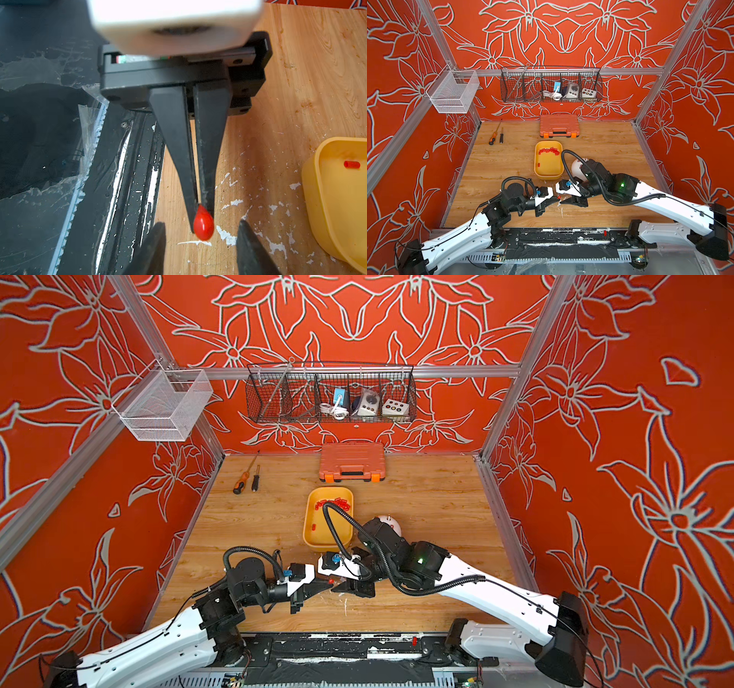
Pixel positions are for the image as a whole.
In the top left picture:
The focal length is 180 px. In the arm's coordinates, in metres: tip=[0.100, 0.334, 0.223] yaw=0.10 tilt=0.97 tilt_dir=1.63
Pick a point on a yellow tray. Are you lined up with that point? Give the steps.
Yellow tray: at (312, 171)
Where the gripper would land if it went straight down: (202, 231)
Offset right in the image ≈ 0.171 m
Offset up in the image ≈ 0.077 m
Image right, in the arm's axes = (cos(yaw), sin(yaw)) = (cos(0.10), sin(0.10)) = (0.995, 0.100)
Image up, in the arm's axes = (-sin(yaw), cos(yaw)) = (-0.100, 0.995)
Move = offset right × image right + offset up × image up = 0.171 × (0.995, 0.100) + 0.077 × (-0.100, 0.995) = (0.162, 0.094) m
Target = tip + move = (0.100, 0.334) + (0.162, 0.094) = (0.262, 0.428) m
Length of the move = √(0.162² + 0.094²) = 0.187 m
Lined up (within 0.02 m)? 0.187 ≥ 0.02, so no
